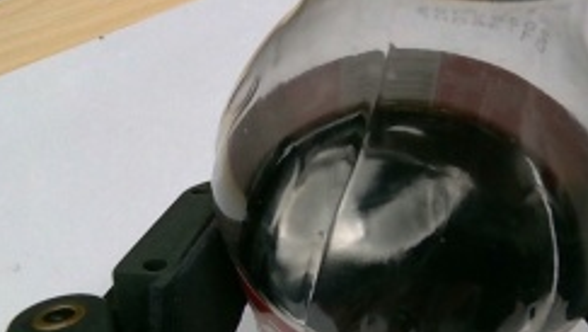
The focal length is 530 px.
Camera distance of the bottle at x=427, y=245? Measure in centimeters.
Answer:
6.9 centimeters
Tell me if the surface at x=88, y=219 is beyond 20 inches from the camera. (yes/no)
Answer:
no
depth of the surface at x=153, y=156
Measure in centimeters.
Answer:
23.7 centimeters
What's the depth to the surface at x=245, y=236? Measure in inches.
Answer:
3.2 inches
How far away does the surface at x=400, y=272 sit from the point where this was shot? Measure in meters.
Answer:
0.069 meters
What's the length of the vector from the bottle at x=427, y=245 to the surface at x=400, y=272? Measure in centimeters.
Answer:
0.5 centimeters
